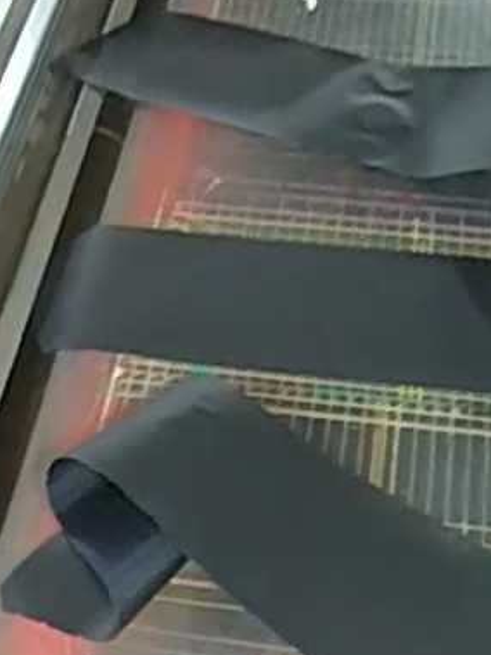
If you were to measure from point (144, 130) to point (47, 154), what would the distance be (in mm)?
67

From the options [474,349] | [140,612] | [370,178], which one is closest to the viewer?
[140,612]

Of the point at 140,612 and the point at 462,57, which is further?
the point at 462,57

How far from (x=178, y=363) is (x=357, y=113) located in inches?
8.82

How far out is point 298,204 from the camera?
662 mm

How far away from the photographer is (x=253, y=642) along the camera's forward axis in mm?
494

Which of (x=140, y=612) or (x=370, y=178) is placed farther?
(x=370, y=178)

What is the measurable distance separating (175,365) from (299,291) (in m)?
0.09

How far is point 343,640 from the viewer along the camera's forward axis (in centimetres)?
49.7

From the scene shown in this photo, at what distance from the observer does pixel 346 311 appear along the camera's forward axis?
0.61 metres

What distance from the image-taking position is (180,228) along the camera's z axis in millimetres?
660

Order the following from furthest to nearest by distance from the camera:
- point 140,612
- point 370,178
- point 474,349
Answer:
point 370,178 → point 474,349 → point 140,612

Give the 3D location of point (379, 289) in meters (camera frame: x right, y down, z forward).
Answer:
(0.081, -0.022, 0.622)

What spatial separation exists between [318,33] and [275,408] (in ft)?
1.00

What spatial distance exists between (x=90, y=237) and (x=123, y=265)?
1.56 inches

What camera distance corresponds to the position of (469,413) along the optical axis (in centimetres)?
56.9

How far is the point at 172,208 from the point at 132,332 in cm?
10.0

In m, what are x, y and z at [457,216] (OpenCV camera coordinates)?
(0.131, -0.067, 0.645)

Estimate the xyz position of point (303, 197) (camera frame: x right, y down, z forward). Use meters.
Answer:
(0.037, -0.081, 0.665)

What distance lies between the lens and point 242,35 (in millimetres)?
755

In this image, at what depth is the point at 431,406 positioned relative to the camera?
0.57 m

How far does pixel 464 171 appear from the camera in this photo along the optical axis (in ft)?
2.16
